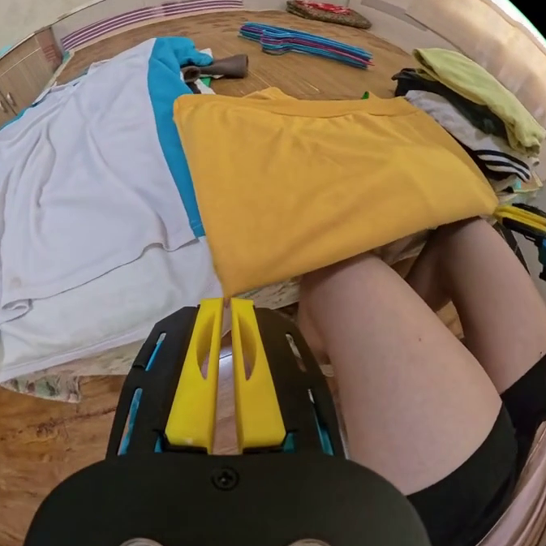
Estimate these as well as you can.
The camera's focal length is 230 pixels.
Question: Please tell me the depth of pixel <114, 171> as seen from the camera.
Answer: Its depth is about 217 millimeters.

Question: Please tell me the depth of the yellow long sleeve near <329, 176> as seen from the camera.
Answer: Its depth is about 232 millimeters.

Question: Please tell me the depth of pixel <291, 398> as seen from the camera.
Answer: Its depth is about 70 millimeters.

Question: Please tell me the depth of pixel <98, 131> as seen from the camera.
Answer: Its depth is about 230 millimeters.

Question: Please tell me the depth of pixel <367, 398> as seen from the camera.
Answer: Its depth is about 184 millimeters.

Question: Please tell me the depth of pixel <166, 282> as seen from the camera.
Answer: Its depth is about 199 millimeters.

